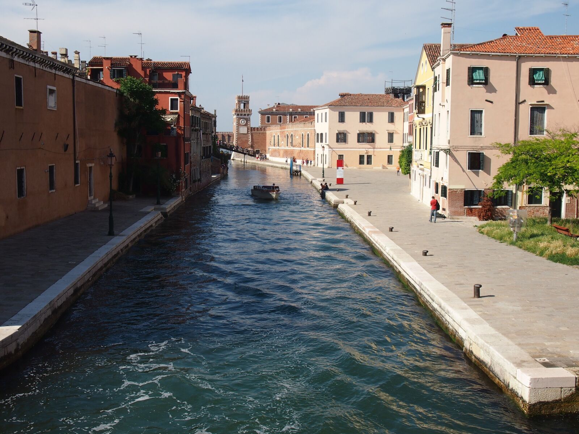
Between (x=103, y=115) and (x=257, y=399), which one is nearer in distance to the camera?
(x=257, y=399)

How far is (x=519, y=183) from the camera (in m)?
24.0

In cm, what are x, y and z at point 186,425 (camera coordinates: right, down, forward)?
(-171, 347, 995)

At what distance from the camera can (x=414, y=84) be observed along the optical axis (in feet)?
125

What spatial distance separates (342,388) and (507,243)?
12701 mm

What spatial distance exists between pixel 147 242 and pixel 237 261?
5250mm

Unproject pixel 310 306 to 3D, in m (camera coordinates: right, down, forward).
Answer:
(0.58, 2.47, 16.50)

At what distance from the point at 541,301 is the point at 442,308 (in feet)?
7.59

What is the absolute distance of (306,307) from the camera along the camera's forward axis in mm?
16391

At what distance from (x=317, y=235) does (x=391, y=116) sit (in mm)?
45791

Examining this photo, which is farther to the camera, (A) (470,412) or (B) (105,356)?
(B) (105,356)

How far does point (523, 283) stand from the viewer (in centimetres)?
1575

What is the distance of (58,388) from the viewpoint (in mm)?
11094

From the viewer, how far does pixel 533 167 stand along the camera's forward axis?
23.4 metres

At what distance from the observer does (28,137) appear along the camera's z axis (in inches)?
906

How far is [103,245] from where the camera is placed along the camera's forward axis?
20.9m

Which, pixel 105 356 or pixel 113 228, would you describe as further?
pixel 113 228

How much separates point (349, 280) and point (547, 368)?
967 centimetres

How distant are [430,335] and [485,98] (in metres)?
17.3

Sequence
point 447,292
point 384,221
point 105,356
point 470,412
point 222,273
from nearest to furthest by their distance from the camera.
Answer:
point 470,412 < point 105,356 < point 447,292 < point 222,273 < point 384,221

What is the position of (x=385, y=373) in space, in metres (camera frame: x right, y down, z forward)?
(1.91, 3.12, 11.94)

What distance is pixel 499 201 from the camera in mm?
28188

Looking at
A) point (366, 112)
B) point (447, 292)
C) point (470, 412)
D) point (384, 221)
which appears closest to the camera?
point (470, 412)
